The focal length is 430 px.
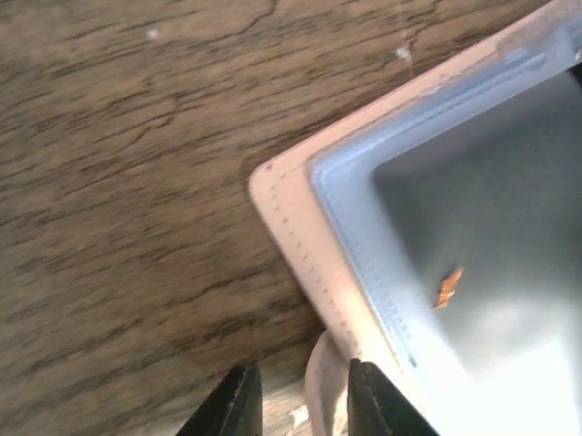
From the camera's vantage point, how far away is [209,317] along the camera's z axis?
9.1 centimetres

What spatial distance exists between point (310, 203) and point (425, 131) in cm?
2.8

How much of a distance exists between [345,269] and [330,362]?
22 millimetres

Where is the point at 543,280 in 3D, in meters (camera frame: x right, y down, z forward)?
(0.061, 0.015, 0.102)

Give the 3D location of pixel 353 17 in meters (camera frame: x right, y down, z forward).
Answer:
(0.012, -0.038, 0.083)

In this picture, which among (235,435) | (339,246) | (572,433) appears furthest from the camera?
(572,433)

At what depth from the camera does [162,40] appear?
76mm

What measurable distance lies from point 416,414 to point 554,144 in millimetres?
68

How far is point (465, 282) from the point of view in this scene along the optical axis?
0.098m

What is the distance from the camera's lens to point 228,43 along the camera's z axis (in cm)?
7.9

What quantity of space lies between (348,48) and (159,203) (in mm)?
47

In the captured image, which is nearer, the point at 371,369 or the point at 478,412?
the point at 371,369

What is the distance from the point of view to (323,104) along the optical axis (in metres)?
0.086

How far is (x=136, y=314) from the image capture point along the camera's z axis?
87 mm

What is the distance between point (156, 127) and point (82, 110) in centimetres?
1.2

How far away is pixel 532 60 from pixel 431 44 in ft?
0.075

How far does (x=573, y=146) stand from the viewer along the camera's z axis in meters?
0.096

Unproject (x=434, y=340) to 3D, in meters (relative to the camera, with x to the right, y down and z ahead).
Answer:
(0.034, 0.029, 0.100)

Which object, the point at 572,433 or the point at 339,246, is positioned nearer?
the point at 339,246

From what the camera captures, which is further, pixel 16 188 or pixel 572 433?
pixel 572 433

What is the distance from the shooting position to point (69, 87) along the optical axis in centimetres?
7.5

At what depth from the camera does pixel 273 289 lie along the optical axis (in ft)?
0.305

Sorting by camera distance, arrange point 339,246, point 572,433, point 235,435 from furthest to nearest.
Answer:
1. point 572,433
2. point 339,246
3. point 235,435
